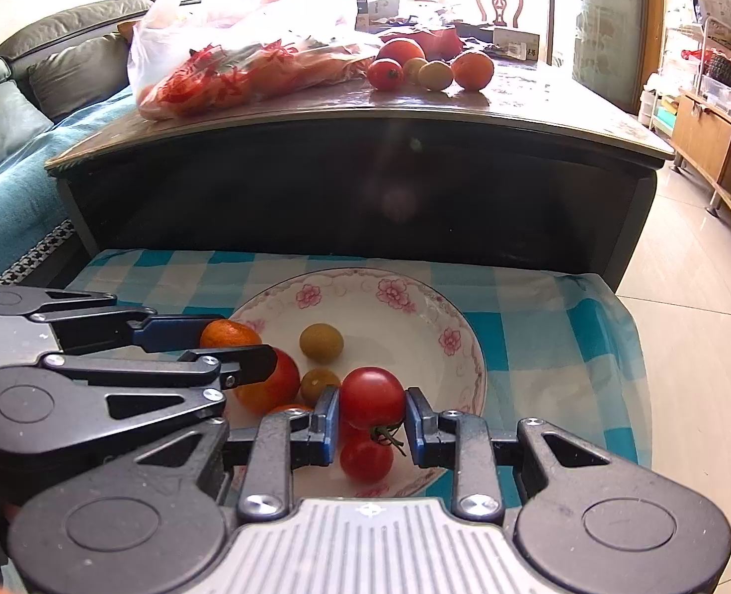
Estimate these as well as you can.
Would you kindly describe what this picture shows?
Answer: A gripper holds a red tomato above a flower-patterned plate of fruit on a checkered cloth, with another gripper at the left holding an orange fruit and a dark table with more fruit and a bag behind.
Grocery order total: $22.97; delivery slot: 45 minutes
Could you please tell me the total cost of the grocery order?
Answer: The grocery order total is $22.97.
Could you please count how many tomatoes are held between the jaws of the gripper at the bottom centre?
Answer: There is one tomato held between those jaws.
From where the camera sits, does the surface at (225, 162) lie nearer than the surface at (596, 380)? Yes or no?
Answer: No.
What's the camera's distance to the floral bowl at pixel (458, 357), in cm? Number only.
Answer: 21.6
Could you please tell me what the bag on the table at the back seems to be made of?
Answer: The bag seems to be made of thin, see-through plastic.
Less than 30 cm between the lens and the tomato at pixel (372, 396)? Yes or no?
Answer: Yes.
